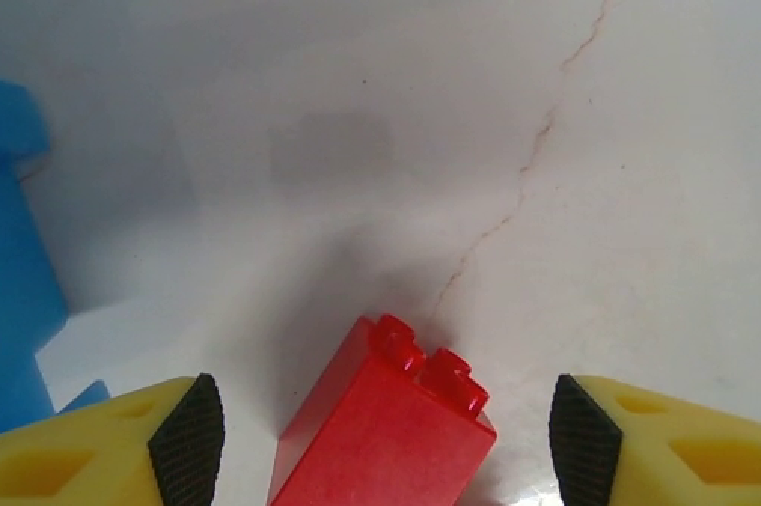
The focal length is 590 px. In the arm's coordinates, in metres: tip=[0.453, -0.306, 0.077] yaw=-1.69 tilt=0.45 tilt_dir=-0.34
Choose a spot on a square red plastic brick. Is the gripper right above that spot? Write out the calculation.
Square red plastic brick: at (391, 434)
Where the gripper would land: (372, 361)
Offset right in the image ≈ 0.004 m
Offset up in the image ≈ -0.014 m
Image right, in the arm's axes = (cos(yaw), sin(yaw)) = (cos(-1.69), sin(-1.69)) = (-0.119, -0.993)
Image up, in the arm's axes = (-sin(yaw), cos(yaw)) = (0.993, -0.119)
Move = offset right · image right + offset up · image up = 0.004 · (-0.119, -0.993) + (-0.014) · (0.993, -0.119) = (-0.014, -0.002) m
Goal = tip + move = (0.453, -0.306) + (-0.014, -0.002) = (0.439, -0.308) m
Distance to move = √((-0.014)² + (-0.002)²) = 0.014 m
Lined up (within 0.02 m)? 0.014 < 0.02, so yes
